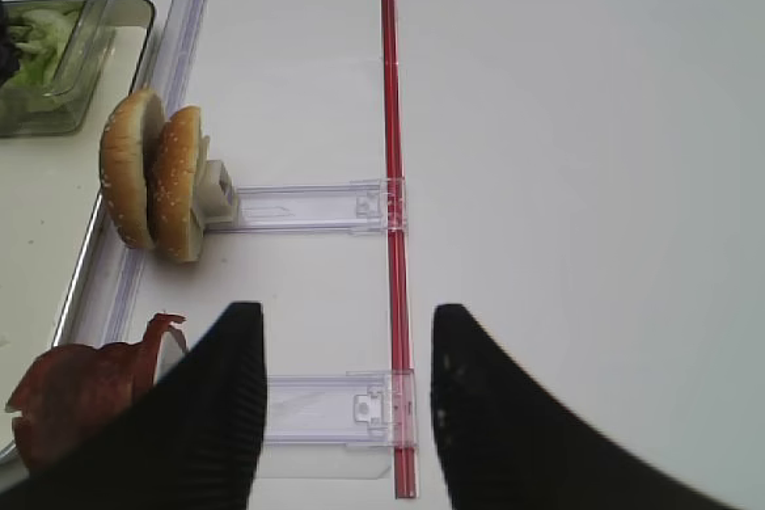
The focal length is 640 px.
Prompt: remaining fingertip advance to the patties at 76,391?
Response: Something like 13.3 cm.

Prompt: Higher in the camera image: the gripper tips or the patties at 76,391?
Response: In the camera image, the gripper tips appear higher than the patties at 76,391.

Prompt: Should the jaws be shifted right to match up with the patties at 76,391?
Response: no

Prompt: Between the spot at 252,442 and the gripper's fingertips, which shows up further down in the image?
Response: In the image, the spot at 252,442 appears further down.

